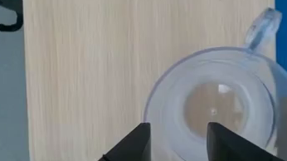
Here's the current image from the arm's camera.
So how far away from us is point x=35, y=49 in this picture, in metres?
0.220 metres
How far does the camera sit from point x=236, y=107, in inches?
7.3 inches
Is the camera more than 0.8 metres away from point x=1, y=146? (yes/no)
yes
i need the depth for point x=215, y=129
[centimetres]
9.5 centimetres
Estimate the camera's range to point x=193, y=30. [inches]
7.7 inches
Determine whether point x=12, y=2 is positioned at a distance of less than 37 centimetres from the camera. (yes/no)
no
